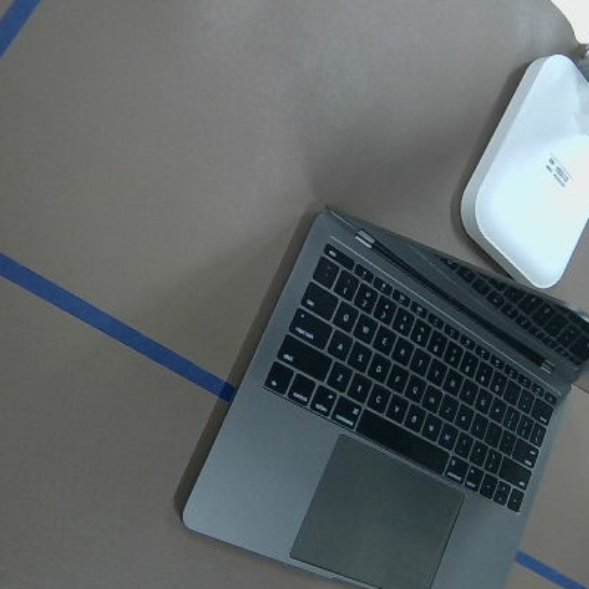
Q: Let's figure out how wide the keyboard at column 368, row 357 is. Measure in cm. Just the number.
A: 10.3
